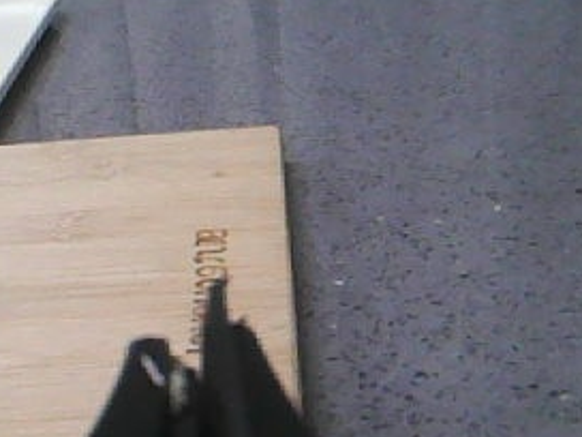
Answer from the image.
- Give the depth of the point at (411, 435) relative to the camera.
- roughly 10.6 in
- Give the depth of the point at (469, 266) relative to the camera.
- roughly 13.4 in
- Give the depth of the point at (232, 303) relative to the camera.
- roughly 11.7 in
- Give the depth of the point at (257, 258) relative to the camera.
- roughly 12.5 in
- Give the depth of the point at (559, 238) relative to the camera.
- roughly 13.9 in
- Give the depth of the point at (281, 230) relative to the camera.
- roughly 13.1 in
